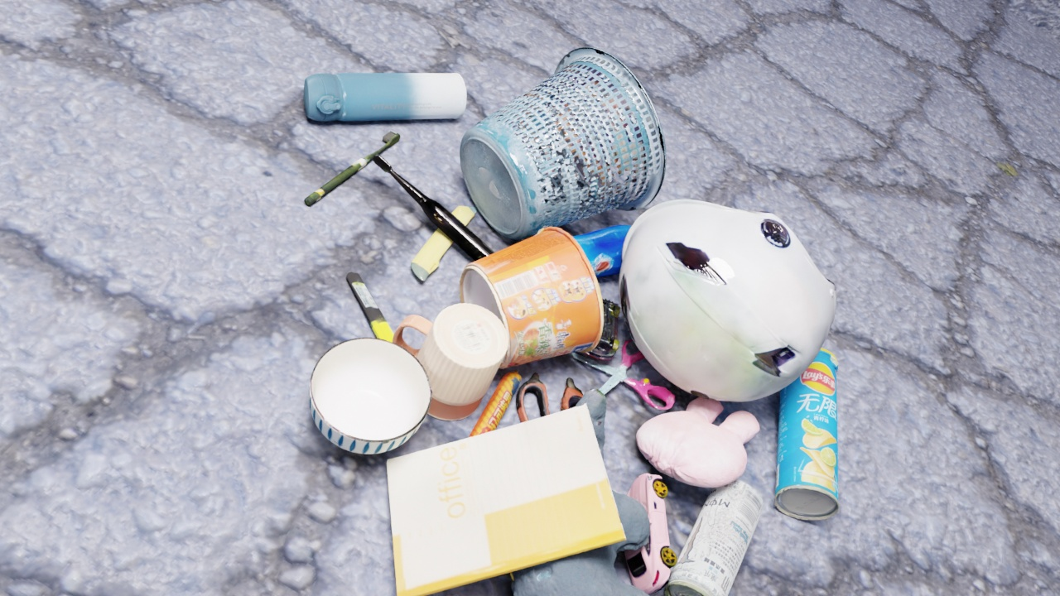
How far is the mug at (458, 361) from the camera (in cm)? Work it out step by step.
Edges: (452, 305), (452, 421)
Real size across the view ~ 12.1 cm
Apparent size = 421 - 305 = 116 px
Focal length ~ 760 px
Depth = focal length * real size / apparent size = 760 * 12.1 / 116 = 79.3 cm
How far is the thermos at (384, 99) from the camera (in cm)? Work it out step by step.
Edges: (303, 96), (467, 96)
Real size across the view ~ 22.1 cm
Apparent size = 467 - 303 = 164 px
Depth = focal length * real size / apparent size = 760 * 22.1 / 164 = 102.4 cm
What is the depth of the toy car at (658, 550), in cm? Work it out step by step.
Edges: (639, 475), (655, 591)
Real size across the view ~ 11.9 cm
Apparent size = sqrt((655 - 639)**2 + (591 - 475)**2) = 117 px
Depth = focal length * real size / apparent size = 760 * 11.9 / 117 = 77.3 cm
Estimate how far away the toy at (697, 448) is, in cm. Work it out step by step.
Edges: (637, 430), (746, 467)
Real size across the view ~ 12.9 cm
Apparent size = sqrt((746 - 637)**2 + (467 - 430)**2) = 115 px
Depth = focal length * real size / apparent size = 760 * 12.9 / 115 = 85.3 cm
